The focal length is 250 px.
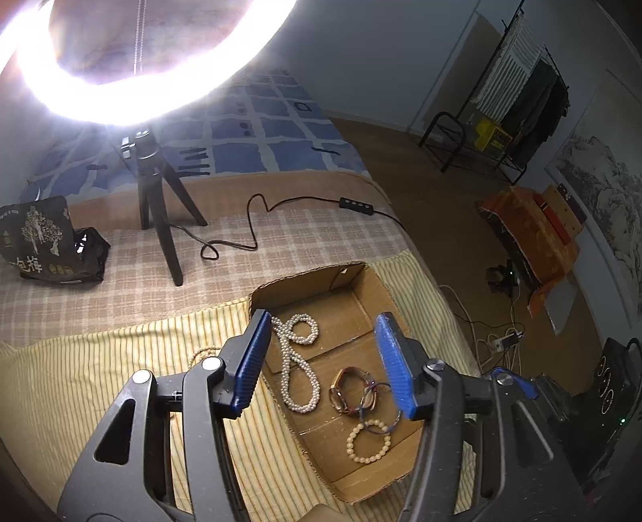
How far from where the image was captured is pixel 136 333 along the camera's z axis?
232mm

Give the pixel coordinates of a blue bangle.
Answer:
[384,410]

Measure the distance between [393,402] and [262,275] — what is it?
0.833 feet

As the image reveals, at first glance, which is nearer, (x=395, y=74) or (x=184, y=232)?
(x=184, y=232)

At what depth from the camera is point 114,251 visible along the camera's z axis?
0.933 feet

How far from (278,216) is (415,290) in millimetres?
265

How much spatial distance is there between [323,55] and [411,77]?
0.706 meters

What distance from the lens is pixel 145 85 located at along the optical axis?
0.436 feet

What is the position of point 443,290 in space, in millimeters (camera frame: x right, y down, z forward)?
(493, 148, 904)

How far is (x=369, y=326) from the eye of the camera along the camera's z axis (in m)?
0.334

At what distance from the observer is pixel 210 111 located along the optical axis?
0.620m

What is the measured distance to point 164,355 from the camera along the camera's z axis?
0.772ft

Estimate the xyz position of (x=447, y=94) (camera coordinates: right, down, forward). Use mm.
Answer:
(1062, -1345, 1574)

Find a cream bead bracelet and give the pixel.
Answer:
(366, 442)

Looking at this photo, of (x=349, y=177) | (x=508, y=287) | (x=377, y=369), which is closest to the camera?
(x=377, y=369)

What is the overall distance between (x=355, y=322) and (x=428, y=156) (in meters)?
1.750

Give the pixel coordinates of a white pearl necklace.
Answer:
[297, 361]

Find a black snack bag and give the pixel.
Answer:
(48, 241)

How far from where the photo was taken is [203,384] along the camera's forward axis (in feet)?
0.208

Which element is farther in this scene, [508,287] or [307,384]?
[508,287]

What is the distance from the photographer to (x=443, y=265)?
99.3 centimetres

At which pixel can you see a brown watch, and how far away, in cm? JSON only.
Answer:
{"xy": [348, 388], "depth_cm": 27.7}
